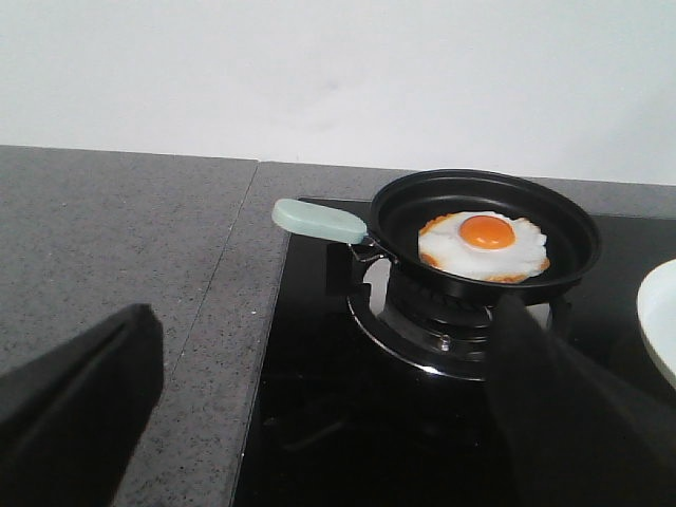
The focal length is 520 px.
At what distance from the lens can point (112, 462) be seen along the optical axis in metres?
0.087

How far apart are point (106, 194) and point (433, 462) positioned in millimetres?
445

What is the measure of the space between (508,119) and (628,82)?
13.6 cm

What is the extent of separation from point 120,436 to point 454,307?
314mm

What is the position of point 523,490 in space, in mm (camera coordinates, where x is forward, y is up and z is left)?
(91, -46, -32)

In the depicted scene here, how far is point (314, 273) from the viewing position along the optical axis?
0.468m

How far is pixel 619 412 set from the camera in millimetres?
72

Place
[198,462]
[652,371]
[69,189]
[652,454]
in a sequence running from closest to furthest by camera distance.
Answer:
[652,454]
[198,462]
[652,371]
[69,189]

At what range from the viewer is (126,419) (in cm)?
9.0

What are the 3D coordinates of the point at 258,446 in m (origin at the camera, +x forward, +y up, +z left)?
(0.313, -0.130, 0.049)

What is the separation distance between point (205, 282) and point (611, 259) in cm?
38.8

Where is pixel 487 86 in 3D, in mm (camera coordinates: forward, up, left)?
(607, 168, -173)

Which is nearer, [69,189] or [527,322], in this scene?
[527,322]

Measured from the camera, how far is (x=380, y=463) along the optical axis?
30.8cm

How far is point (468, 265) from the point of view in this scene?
1.181 ft

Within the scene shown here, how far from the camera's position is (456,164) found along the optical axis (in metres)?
0.665

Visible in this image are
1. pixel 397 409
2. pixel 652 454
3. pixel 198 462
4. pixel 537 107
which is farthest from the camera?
pixel 537 107

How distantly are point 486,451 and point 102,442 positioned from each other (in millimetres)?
285

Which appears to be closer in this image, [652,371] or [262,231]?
[652,371]

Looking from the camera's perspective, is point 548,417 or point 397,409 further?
point 397,409

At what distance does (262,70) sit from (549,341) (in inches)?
22.34

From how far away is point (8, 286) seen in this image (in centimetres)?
43.4

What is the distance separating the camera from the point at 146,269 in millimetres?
461
